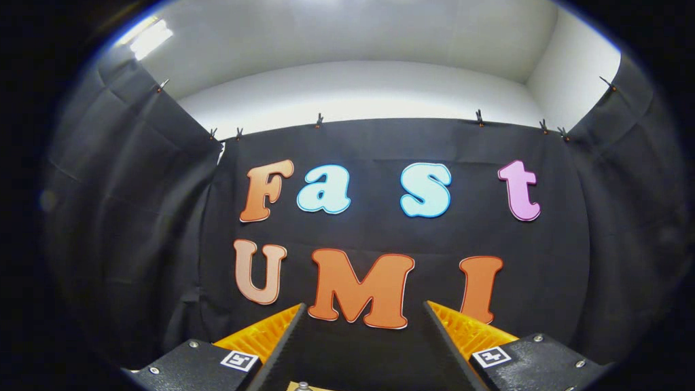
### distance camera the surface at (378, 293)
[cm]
61.6

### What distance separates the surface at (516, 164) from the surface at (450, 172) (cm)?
28.5

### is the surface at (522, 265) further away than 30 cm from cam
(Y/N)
Y

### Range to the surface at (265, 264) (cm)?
82.1

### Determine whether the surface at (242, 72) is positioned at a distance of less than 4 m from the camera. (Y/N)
Y

